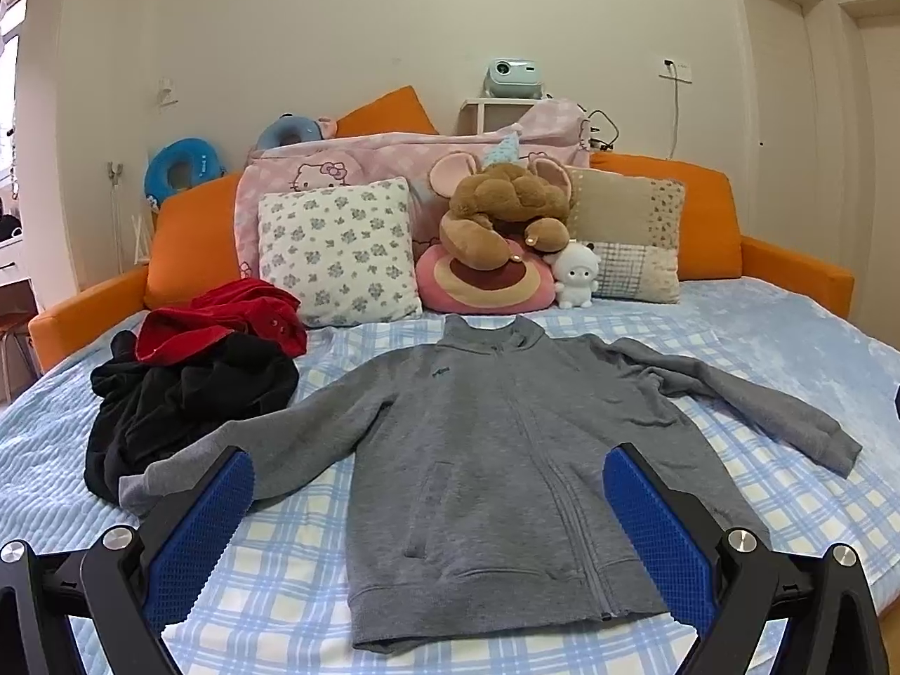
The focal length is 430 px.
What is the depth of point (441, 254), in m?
1.056
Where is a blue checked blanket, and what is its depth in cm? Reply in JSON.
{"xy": [265, 653], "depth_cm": 26.5}
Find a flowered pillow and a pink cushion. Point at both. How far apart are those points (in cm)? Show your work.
Flowered pillow: pixel (335, 247), depth ≈ 100.0 cm
Pink cushion: pixel (523, 285), depth ≈ 100.9 cm
Gap across the image ≈ 45.5 cm
Depth gap = 100.9 - 100.0 = 0.9 cm
Distance = sqrt(gap across the image^2 + depth gap^2) = sqrt(45.5^2 + 0.9^2) = 45.5 cm
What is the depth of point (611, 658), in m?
0.234
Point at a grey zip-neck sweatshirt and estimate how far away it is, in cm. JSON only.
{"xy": [480, 520], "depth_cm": 37.4}
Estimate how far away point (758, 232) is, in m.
1.528
